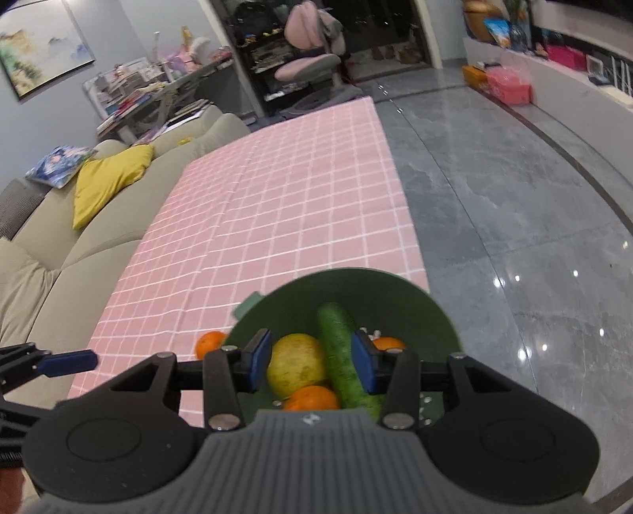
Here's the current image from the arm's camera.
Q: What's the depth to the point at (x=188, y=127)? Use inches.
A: 51 inches
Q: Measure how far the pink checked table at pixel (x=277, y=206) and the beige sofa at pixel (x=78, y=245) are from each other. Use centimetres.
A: 97 centimetres
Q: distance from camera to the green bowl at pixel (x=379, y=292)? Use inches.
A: 10 inches
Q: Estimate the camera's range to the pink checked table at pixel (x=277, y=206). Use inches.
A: 21 inches
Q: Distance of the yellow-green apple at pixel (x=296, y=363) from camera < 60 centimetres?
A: yes
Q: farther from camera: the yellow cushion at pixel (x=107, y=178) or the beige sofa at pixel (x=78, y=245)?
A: the yellow cushion
